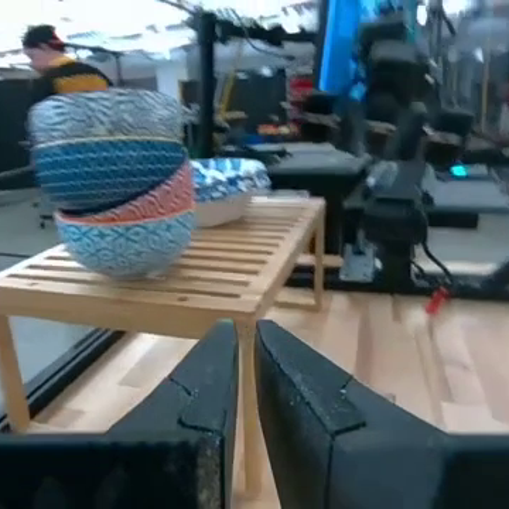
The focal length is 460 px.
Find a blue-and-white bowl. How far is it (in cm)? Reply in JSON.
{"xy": [125, 249], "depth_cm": 34.0}
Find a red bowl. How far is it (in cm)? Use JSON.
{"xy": [166, 200], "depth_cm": 34.2}
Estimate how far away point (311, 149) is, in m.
1.318
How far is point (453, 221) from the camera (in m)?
1.005
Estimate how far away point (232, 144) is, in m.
1.284
